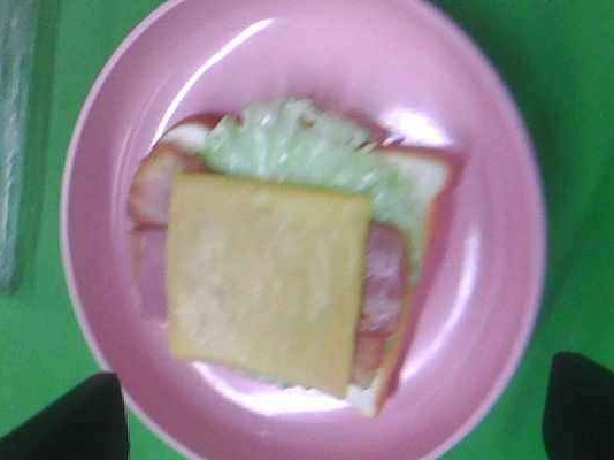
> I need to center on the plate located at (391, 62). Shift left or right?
Right.
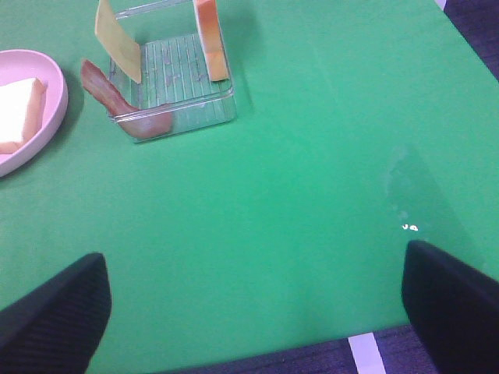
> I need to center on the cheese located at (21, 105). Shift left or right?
Left.
